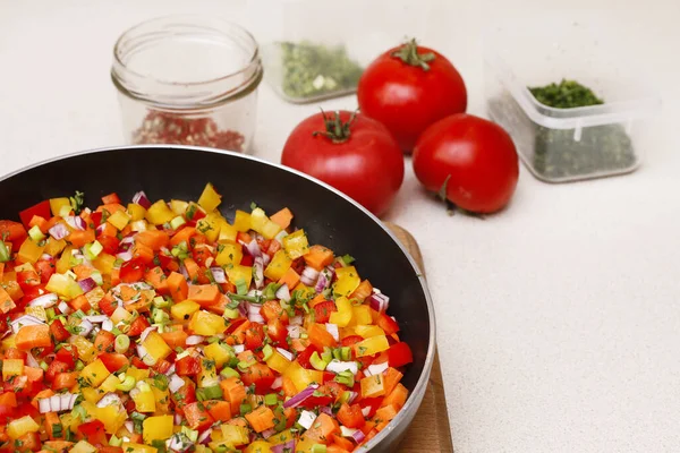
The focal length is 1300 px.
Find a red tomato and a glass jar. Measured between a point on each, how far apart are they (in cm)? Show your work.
Red tomato: at (348, 156), depth: about 75.6 cm
Glass jar: at (188, 83), depth: about 76.5 cm
Difference in the image plane: about 10.4 cm
Depth difference = 76.5 - 75.6 = 0.9 cm
Distance = sqrt(difference in the image plane^2 + depth difference^2) = sqrt(10.4^2 + 0.9^2) = 10.4 cm
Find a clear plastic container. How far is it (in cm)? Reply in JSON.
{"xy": [566, 126], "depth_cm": 79.6}
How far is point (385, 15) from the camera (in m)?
0.90
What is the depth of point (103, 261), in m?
0.68
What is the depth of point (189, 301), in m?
0.66
